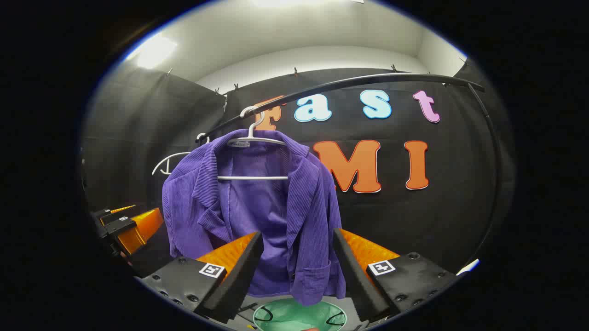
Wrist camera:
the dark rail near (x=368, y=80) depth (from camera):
0.18 meters.
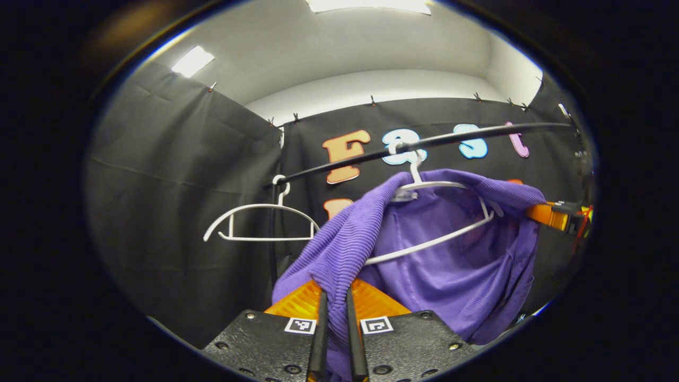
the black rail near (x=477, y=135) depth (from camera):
0.19 meters.
